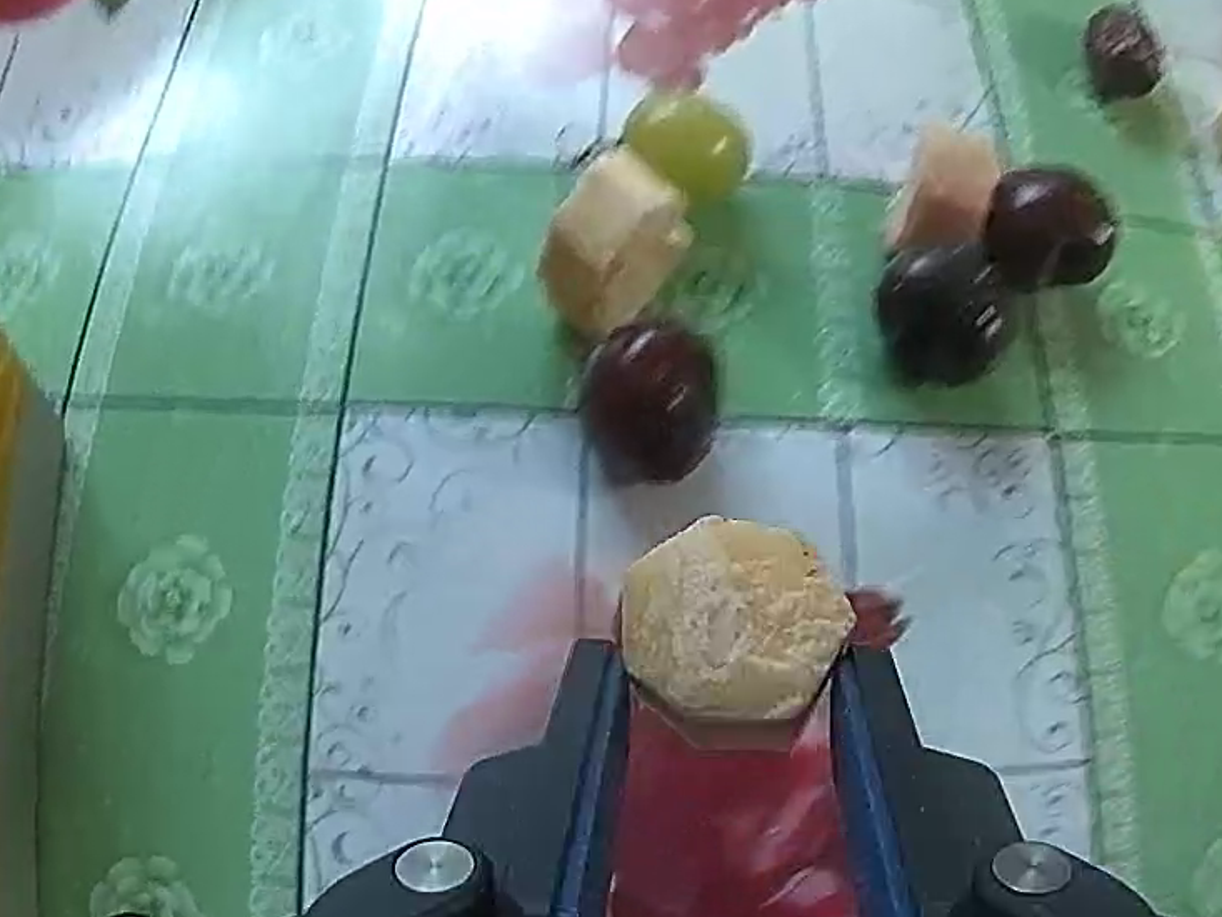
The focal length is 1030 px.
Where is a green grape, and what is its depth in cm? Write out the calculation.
Location: (676, 130)
Edge pixels: (643, 98), (739, 181)
Size in pixels = sqrt((739 - 643)**2 + (181 - 98)**2) = 127 px
Actual size ~ 2.6 cm
Distance = focal length * actual size / size in pixels = 1030 * 2.6 / 127 = 21.1 cm
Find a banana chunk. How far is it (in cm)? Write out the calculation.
Location: (621, 235)
Edge pixels: (560, 315), (660, 175)
Size in pixels = sqrt((660 - 560)**2 + (315 - 175)**2) = 172 px
Actual size ~ 3.1 cm
Distance = focal length * actual size / size in pixels = 1030 * 3.1 / 172 = 18.6 cm
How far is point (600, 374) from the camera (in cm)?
17.4
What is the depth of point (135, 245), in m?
0.19
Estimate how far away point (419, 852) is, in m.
0.08
